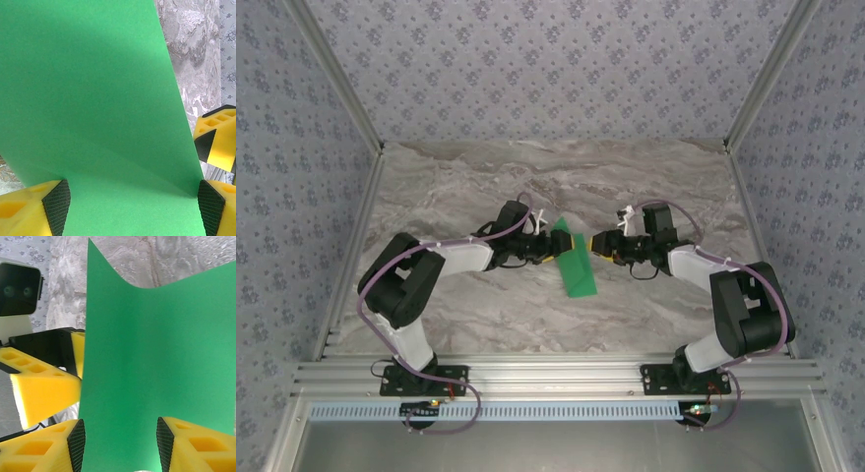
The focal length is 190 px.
Input: how should the end effector move to reach the green sheet seen at (84, 98), relative to itself
Output: left by 2.0 centimeters, then up by 4.5 centimeters, then forward by 0.6 centimeters
